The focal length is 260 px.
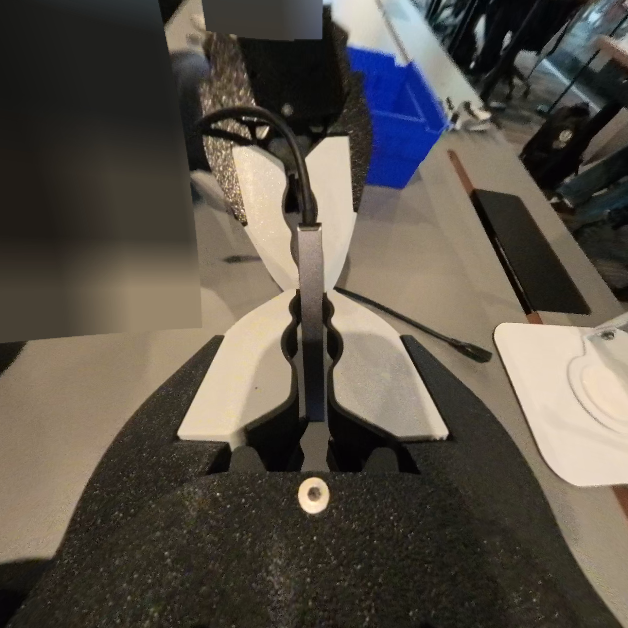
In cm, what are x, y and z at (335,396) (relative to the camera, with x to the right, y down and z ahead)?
(0.6, 2.3, 7.2)

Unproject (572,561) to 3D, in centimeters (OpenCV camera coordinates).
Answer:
(4.3, 4.1, 4.4)

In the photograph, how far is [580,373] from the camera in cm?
30.0

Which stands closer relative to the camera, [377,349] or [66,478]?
[377,349]

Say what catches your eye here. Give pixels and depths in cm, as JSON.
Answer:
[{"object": "single silver socket-head screw", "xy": [313, 496], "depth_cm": 5.2}, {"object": "grey hub", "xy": [311, 305], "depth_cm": 11.8}]

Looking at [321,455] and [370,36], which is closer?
[321,455]

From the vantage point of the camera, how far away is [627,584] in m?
0.21

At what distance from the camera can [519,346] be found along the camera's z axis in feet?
1.02

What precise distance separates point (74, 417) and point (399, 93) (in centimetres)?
65.1

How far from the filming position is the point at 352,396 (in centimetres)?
7.2

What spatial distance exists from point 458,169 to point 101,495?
0.63m

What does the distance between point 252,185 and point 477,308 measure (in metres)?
0.31

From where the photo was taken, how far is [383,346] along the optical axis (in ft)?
0.29

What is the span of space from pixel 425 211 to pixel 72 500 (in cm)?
50.1

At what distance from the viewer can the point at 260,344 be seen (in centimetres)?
8.9

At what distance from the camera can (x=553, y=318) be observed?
348 mm

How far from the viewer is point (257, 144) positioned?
145 mm

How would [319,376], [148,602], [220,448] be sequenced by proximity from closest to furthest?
[148,602] < [220,448] < [319,376]
